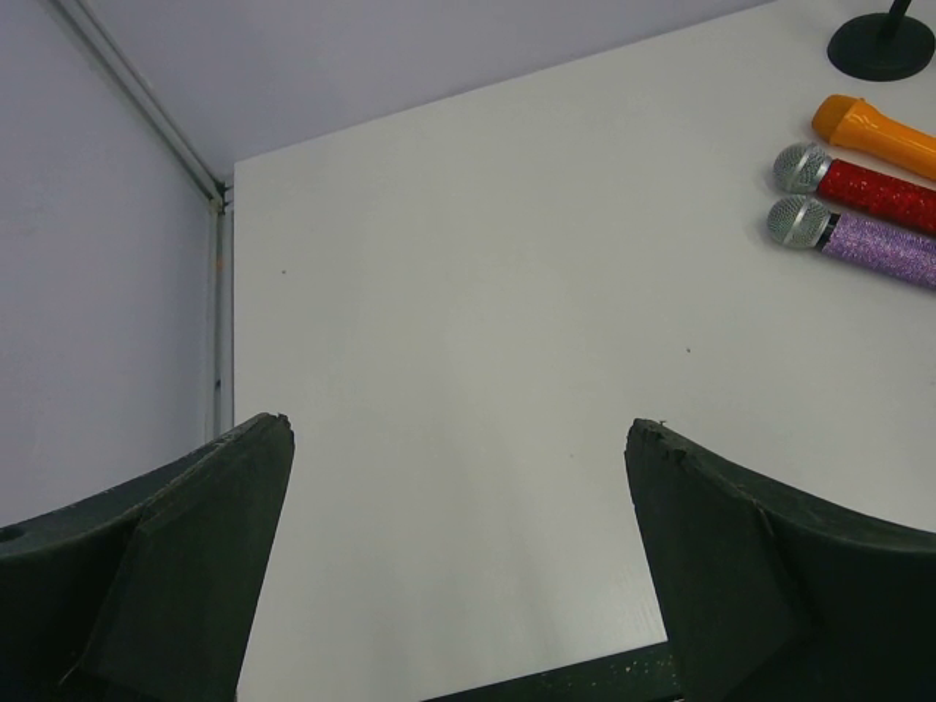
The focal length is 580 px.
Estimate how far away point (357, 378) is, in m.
0.604
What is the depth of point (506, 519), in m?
0.510
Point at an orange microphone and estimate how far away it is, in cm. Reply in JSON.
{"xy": [846, 123], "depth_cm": 60.0}
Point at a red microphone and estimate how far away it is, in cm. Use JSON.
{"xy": [805, 168], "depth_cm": 57.9}
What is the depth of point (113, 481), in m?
0.494
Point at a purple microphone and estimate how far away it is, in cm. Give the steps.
Pixel: (800, 223)
Edges: (849, 261), (862, 216)
Size in pixels = √((862 − 849)² + (261 − 216)²) = 47 px
True size ≈ 4.3 cm
Distance = focal length × true size ÷ size in pixels = 580 × 4.3 ÷ 47 = 53.1 cm
